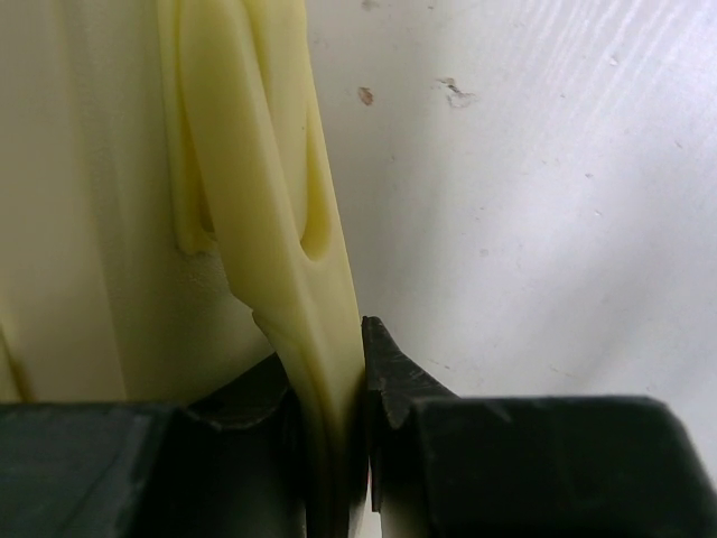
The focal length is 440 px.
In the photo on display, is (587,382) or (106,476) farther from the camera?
(587,382)

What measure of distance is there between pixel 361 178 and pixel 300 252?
74mm

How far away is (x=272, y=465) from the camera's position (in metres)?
0.064

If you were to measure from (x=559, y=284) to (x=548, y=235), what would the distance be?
0.017 metres

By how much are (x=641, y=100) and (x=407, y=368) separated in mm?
91

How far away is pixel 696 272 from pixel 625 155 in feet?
0.131

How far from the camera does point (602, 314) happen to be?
13.8 cm

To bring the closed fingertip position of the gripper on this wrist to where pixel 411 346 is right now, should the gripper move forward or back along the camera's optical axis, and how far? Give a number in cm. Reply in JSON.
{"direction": "forward", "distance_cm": 2.1}

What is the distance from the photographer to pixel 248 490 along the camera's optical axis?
0.191 ft

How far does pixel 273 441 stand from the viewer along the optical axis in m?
0.065

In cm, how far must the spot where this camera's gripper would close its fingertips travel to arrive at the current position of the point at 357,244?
2.9

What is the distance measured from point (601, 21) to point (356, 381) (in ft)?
0.347

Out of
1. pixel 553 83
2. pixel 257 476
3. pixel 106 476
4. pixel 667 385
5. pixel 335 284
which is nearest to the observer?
pixel 106 476

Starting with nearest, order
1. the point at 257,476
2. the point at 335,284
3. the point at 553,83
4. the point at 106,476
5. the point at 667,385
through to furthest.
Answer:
the point at 106,476
the point at 257,476
the point at 335,284
the point at 553,83
the point at 667,385

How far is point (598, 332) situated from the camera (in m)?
0.141

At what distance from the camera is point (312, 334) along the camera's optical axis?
0.083m

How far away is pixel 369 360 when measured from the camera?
0.101 m

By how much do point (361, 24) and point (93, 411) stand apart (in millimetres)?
128

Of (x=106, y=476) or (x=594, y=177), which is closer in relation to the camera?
(x=106, y=476)

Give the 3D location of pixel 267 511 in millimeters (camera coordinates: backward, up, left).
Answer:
(-67, -36, 15)

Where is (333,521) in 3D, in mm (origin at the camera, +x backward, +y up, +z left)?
(-95, -54, 6)

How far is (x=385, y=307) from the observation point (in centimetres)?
16.7

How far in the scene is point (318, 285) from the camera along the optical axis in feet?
0.283

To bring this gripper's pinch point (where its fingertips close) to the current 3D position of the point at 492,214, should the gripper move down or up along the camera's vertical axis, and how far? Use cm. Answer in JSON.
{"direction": "up", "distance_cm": 3.5}

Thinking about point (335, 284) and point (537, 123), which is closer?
point (335, 284)

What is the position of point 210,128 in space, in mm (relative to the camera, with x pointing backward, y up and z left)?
(-74, 25, 26)

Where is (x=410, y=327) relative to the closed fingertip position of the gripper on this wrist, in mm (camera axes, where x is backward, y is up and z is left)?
(-17, -4, -24)
